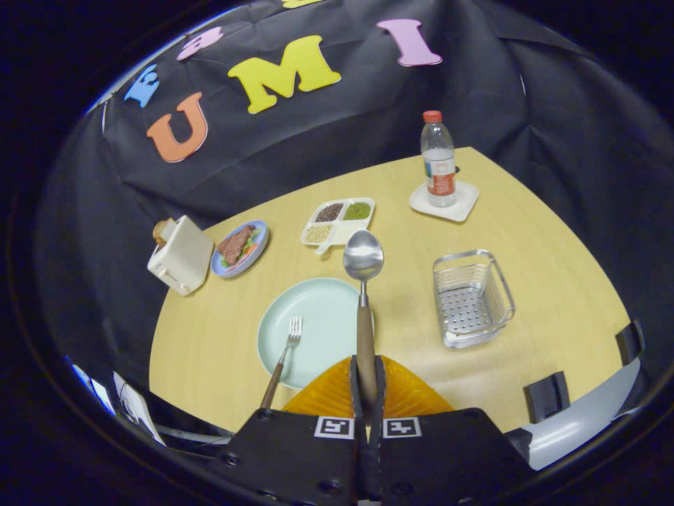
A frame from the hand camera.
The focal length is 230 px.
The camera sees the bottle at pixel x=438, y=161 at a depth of 0.35 m.
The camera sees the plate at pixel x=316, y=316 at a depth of 0.36 m.
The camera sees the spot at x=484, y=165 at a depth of 0.49 m.
